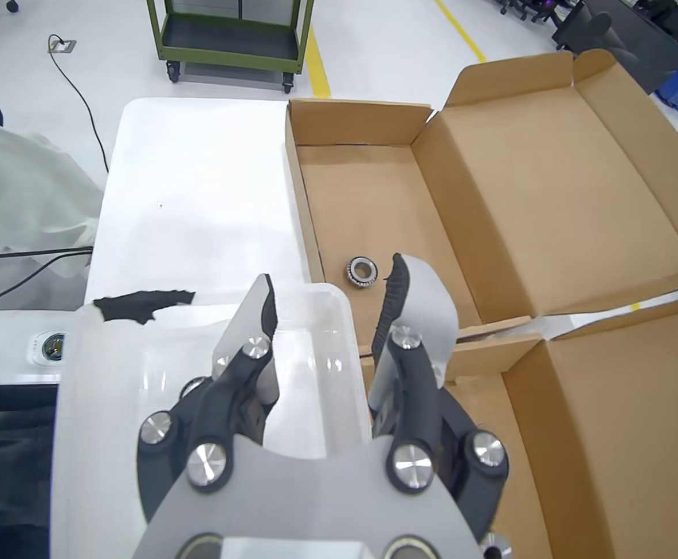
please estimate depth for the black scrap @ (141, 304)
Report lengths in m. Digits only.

0.182

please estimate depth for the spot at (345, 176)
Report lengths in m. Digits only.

0.383

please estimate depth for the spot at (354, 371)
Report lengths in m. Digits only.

0.195

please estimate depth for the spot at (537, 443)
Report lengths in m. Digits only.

0.274

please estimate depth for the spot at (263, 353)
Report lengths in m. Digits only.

0.083

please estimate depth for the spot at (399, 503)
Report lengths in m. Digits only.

0.052

